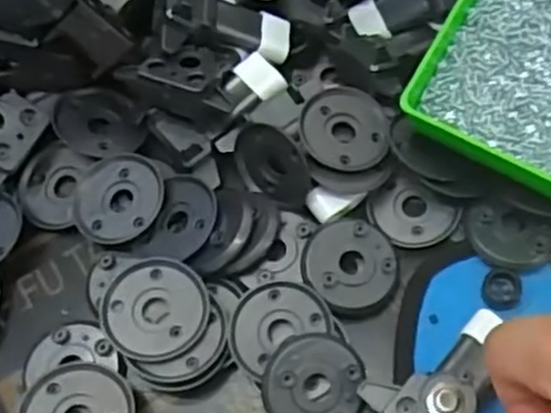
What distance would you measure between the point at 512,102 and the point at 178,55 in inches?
6.02

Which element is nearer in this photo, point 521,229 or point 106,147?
point 521,229

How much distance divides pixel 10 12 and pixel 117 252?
11.1 cm

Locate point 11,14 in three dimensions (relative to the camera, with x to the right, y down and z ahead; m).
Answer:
(-0.109, -0.080, 0.323)

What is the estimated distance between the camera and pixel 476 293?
315mm

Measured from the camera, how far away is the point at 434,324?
1.024 feet

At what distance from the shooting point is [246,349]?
311 mm

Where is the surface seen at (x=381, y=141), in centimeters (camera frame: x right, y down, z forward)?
(4.9, -3.0, 33.8)

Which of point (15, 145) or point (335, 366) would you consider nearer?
point (335, 366)

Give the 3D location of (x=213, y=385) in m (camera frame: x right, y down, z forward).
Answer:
(-0.025, 0.075, 0.318)

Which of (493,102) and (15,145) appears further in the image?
(15,145)

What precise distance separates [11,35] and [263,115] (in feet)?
0.367

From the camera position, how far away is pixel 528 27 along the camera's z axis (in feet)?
1.024

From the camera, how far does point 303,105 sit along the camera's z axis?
0.342 metres

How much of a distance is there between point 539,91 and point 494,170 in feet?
0.129

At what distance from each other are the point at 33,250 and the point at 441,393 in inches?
7.75

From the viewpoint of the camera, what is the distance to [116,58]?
0.349 meters

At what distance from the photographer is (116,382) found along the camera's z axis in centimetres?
30.9

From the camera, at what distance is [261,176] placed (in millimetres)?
347

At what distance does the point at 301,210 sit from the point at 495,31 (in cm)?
11.7

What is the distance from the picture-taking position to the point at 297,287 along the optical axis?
12.46 inches
